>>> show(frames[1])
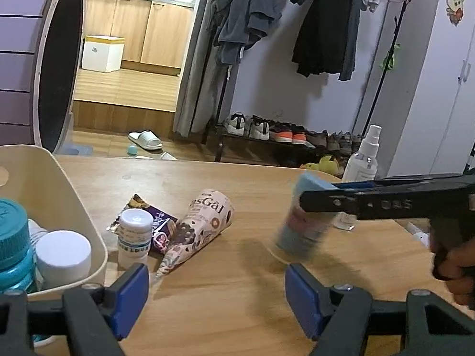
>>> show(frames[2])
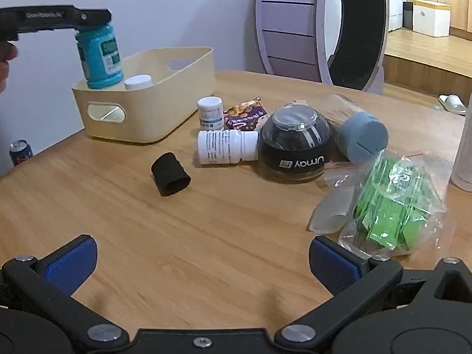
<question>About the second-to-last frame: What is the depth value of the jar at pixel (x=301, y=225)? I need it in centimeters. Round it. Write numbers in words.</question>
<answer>Twenty-nine centimetres.</answer>
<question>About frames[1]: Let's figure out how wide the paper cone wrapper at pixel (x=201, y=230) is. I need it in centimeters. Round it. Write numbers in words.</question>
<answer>Three centimetres.</answer>
